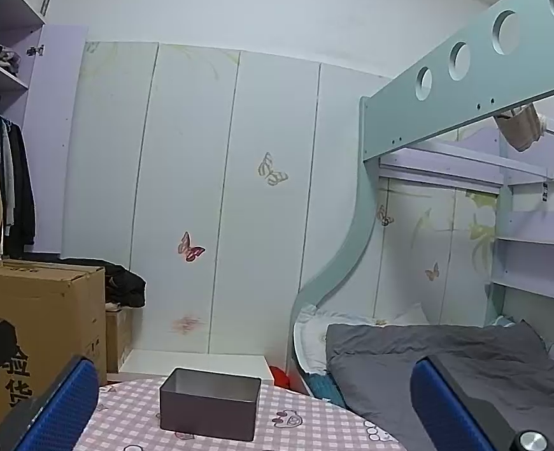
- I'm trying to figure out if the spot at pixel <92, 20> or the spot at pixel <423, 106> is closer to the camera. Which? Reply in plain English.
- The spot at pixel <423, 106> sits closer.
- Can you tell how far the spot at pixel <91, 1> is from the camera? Reply in plain English.
- 165 cm.
- From the camera, how far is the spot at pixel <240, 98>? Reply in plain English.
- I'd estimate 177 cm.
- Tell me the distance from the viewpoint to the spot at pixel <339, 326>. Reply in plain English.
- I'd say 161 cm.
- Based on this photo, what's the distance between the spot at pixel <423, 106> and the spot at pixel <549, 252>? Reply in plain English.
- That's roughly 103 cm.
- depth of the spot at pixel <549, 252>
Reply in plain English.
- The camera is 158 cm from the spot at pixel <549, 252>.
